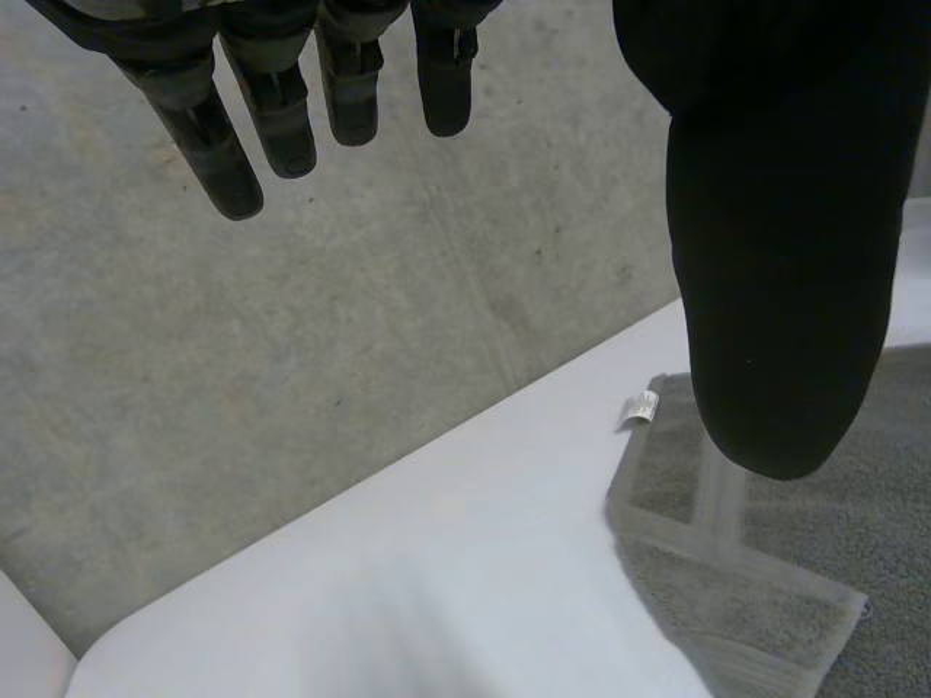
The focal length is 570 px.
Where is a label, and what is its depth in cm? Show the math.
Position in the image: (639, 409)
Edge pixels: (621, 411), (657, 404)
Size in pixels = sqrt((657 - 621)^2 + (411 - 404)^2) = 37 px
True size ≈ 3.9 cm
Depth = focal length * true size / size in pixels = 570 * 3.9 / 37 = 60.1 cm
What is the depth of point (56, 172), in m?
0.521
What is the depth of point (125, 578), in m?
0.602
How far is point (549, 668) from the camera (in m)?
0.359
